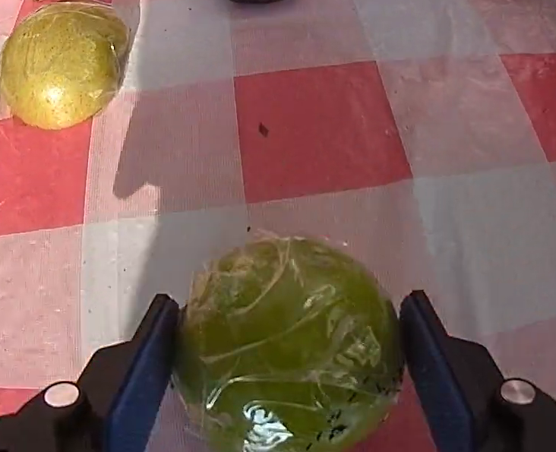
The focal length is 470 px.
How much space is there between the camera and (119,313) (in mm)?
141

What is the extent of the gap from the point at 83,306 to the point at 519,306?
14.1 centimetres

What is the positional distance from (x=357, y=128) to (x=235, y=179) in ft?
0.156

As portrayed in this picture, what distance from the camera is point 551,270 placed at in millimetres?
139

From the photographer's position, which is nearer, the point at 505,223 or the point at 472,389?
the point at 472,389

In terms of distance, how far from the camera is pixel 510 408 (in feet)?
0.238

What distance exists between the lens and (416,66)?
175 millimetres

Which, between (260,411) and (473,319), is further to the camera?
(473,319)

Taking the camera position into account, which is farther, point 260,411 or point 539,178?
point 539,178

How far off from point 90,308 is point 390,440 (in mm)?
100

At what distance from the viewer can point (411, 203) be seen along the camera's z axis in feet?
0.497

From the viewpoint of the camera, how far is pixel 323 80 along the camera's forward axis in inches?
6.82

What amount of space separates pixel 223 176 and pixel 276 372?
0.084 m

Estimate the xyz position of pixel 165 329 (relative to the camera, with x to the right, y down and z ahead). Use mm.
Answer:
(-26, 24, 106)

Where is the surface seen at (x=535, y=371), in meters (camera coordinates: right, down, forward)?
(0.080, 0.047, 0.127)

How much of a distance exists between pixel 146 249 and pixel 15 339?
57mm

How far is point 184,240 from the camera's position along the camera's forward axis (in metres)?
0.150

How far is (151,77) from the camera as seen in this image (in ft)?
0.585

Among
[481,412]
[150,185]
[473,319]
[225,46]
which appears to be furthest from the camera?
[225,46]

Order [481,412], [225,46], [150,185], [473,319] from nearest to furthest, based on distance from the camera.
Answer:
[481,412] < [473,319] < [150,185] < [225,46]

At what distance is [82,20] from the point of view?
0.160 m

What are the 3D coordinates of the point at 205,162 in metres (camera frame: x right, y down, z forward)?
(-0.025, -0.022, 0.161)

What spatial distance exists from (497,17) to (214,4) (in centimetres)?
13.3
